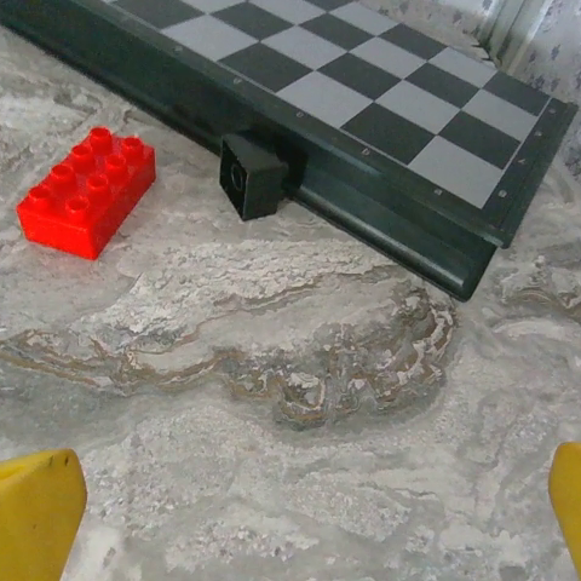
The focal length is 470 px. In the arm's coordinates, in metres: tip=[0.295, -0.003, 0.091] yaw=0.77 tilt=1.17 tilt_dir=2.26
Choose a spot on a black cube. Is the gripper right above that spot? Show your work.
Black cube: pixel (251, 173)
Going straight down, the gripper lands at: (271, 557)
Error right in the picture ≈ -0.021 m
Error up in the picture ≈ 0.150 m
Picture right, in the arm's axes = (cos(yaw), sin(yaw)) = (cos(0.77), sin(0.77)) = (0.718, 0.696)
Picture up, in the arm's axes = (-sin(yaw), cos(yaw)) = (-0.696, 0.718)
Move = error right × picture right + error up × picture up = -0.021 × (0.718, 0.696) + 0.150 × (-0.696, 0.718) = (-0.119, 0.093) m
New position = tip + move = (0.295, -0.003) + (-0.119, 0.093) = (0.176, 0.090) m
Length of the move = √((-0.119)² + 0.093²) = 0.151 m
Lined up (within 0.02 m)? 0.151 ≥ 0.02, so no
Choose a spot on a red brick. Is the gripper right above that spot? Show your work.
Red brick: pixel (86, 191)
Going straight down, the gripper lands at: (271, 557)
Error right in the picture ≈ -0.090 m
Error up in the picture ≈ 0.132 m
Picture right, in the arm's axes = (cos(yaw), sin(yaw)) = (cos(0.77), sin(0.77)) = (0.718, 0.696)
Picture up, in the arm's axes = (-sin(yaw), cos(yaw)) = (-0.696, 0.718)
Move = error right × picture right + error up × picture up = -0.090 × (0.718, 0.696) + 0.132 × (-0.696, 0.718) = (-0.156, 0.032) m
New position = tip + move = (0.295, -0.003) + (-0.156, 0.032) = (0.139, 0.029) m
Length of the move = √((-0.156)² + 0.032²) = 0.159 m
Lined up (within 0.02 m)? 0.159 ≥ 0.02, so no
